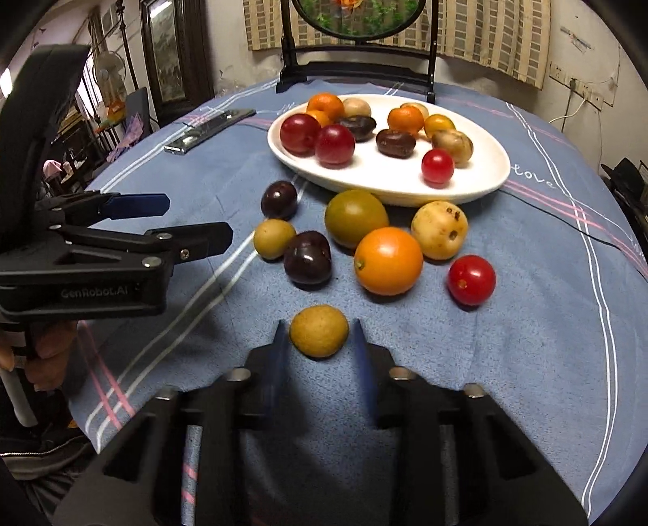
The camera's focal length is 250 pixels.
Question: Report the depth value at pixel <322, 416>.
Options: 335 millimetres | 183 millimetres | 55 millimetres | 100 millimetres
Answer: 100 millimetres

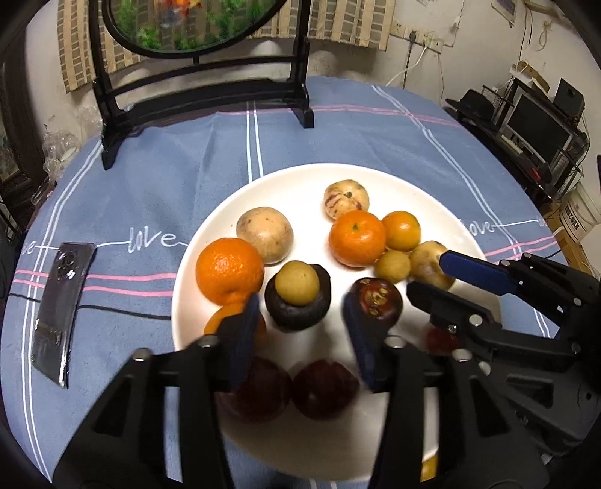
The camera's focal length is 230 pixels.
Question: Report the depth value at pixel <166, 251>.
Options: 87 millimetres | 23 millimetres | 45 millimetres | 170 millimetres
Answer: 170 millimetres

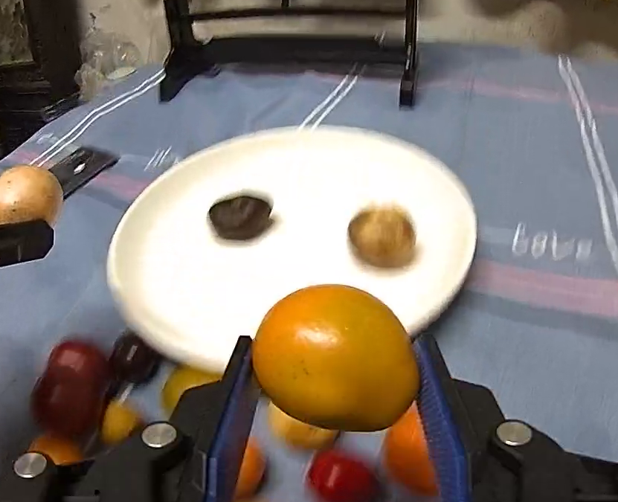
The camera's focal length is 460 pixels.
Question: Report the depth value at pixel <567, 143>.
Options: 868 millimetres | 406 millimetres | 1853 millimetres
Answer: 406 millimetres

